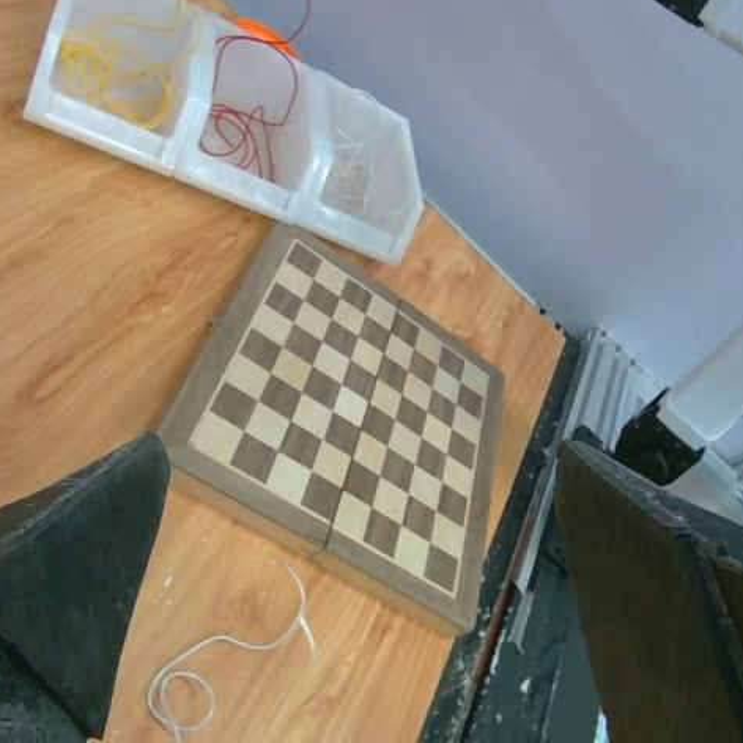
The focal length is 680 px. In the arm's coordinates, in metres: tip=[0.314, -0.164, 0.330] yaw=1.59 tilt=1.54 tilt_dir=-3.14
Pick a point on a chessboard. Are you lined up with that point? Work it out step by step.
Chessboard: pixel (329, 428)
Where the gripper would land if lowered vertically: (56, 704)
Gap right in the image ≈ 0.151 m
Gap up in the image ≈ 0.216 m
Image right, in the arm's axes = (cos(yaw), sin(yaw)) = (cos(1.59), sin(1.59)) = (-0.019, 1.000)
Image up, in the arm's axes = (-sin(yaw), cos(yaw)) = (-1.000, -0.019)
Move = gap right × image right + gap up × image up = 0.151 × (-0.019, 1.000) + 0.216 × (-1.000, -0.019) = (-0.219, 0.147) m
Target = tip + move = (0.314, -0.164) + (-0.219, 0.147) = (0.095, -0.017) m
Distance to move = √((-0.219)² + 0.147²) = 0.264 m
Lined up (within 0.02 m)? 0.264 ≥ 0.02, so no
